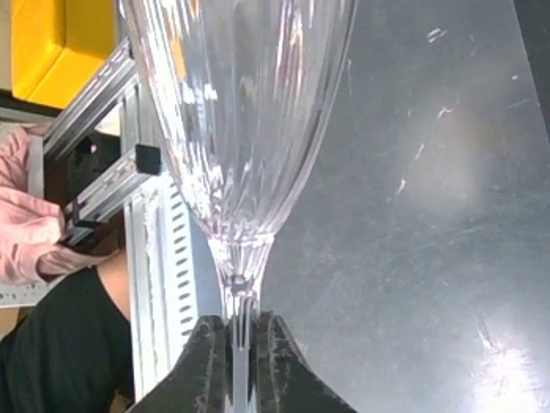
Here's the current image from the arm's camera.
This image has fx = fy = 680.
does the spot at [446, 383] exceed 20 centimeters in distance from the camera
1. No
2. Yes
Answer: 2
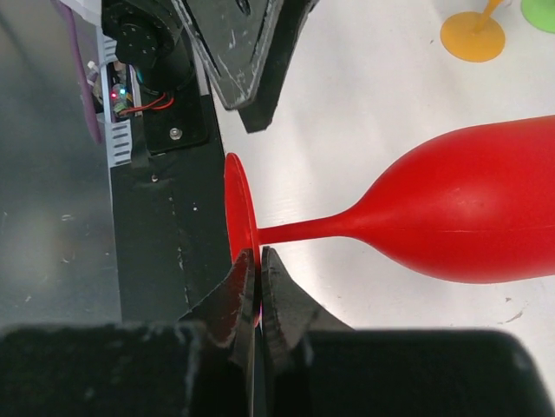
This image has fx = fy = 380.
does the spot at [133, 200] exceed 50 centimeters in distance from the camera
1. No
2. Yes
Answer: 1
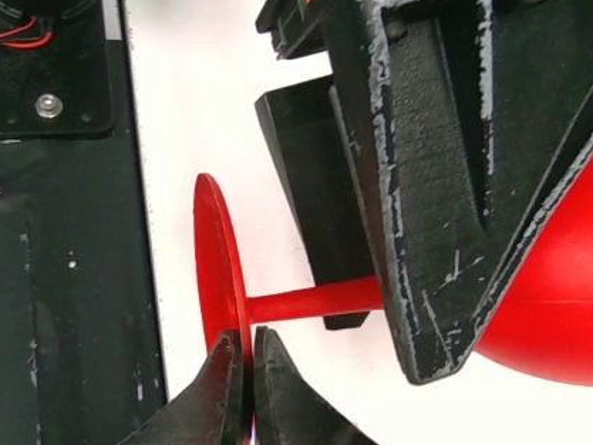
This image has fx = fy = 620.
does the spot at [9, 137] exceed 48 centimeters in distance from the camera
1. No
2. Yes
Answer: 1
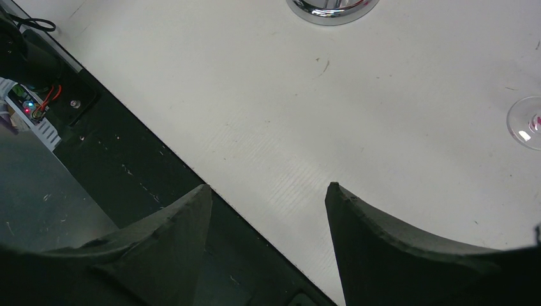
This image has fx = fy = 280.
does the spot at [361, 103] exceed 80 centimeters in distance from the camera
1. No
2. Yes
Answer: 1
